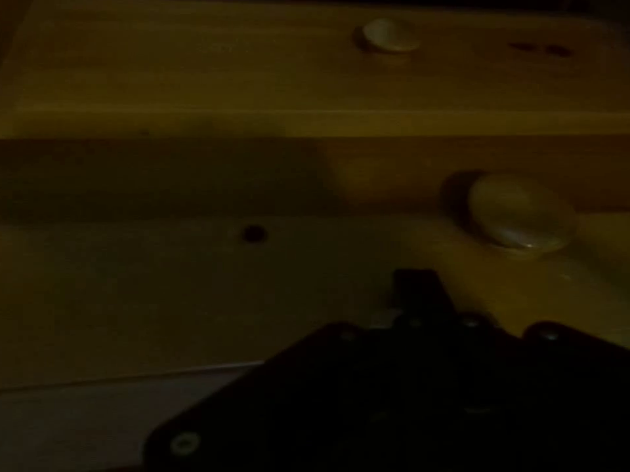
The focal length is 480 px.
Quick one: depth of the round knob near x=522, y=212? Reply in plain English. Looks like 0.23 metres.
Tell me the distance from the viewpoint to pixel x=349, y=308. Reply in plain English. Depth: 0.20 metres.
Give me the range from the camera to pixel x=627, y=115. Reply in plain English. The camera is 0.34 metres from pixel x=627, y=115.
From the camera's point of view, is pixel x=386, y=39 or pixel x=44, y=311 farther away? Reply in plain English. Farther: pixel x=386, y=39
